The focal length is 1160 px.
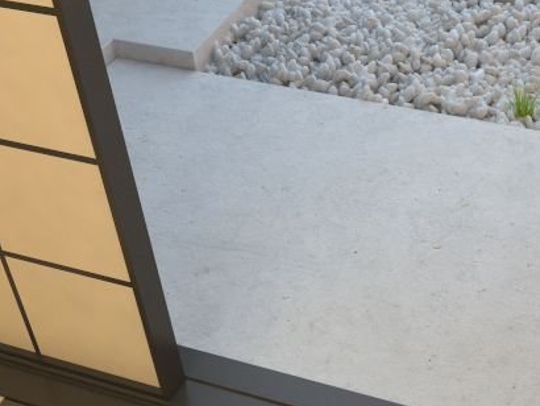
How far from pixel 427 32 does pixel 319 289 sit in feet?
3.98

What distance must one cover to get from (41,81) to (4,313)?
0.62 meters

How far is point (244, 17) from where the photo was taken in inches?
146

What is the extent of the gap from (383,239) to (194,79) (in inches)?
37.2

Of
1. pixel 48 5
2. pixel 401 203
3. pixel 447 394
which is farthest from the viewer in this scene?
pixel 401 203

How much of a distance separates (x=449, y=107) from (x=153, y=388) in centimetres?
134

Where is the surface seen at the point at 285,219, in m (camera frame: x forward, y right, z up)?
(2.88, 0.04, -0.04)

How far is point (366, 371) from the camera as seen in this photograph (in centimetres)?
242

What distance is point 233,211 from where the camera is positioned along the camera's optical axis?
9.61ft

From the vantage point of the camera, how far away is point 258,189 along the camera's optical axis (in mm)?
2990

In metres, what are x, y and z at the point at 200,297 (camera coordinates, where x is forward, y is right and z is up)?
(2.68, -0.16, -0.22)

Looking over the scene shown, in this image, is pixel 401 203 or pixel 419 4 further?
pixel 419 4

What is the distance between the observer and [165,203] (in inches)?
118

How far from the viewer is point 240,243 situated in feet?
9.26

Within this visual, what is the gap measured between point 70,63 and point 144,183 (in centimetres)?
128

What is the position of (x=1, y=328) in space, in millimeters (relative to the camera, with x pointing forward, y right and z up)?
(2361, -537, -253)

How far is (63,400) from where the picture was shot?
2.27 m

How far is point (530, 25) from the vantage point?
11.5 ft

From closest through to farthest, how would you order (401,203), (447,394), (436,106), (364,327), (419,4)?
(447,394), (364,327), (401,203), (436,106), (419,4)

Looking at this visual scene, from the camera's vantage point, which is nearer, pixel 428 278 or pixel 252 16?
pixel 428 278

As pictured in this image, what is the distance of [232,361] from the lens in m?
2.30

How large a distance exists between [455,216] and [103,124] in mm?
1174

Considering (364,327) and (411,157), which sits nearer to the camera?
(364,327)
